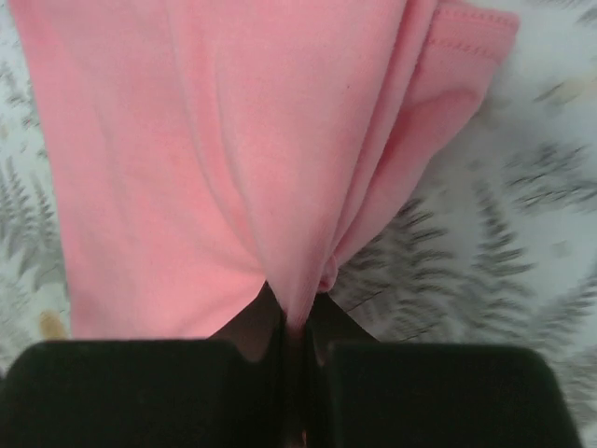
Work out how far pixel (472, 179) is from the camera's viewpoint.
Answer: 0.128 m
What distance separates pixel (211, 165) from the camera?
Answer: 0.149 m
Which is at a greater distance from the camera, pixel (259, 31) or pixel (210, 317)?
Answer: pixel (210, 317)
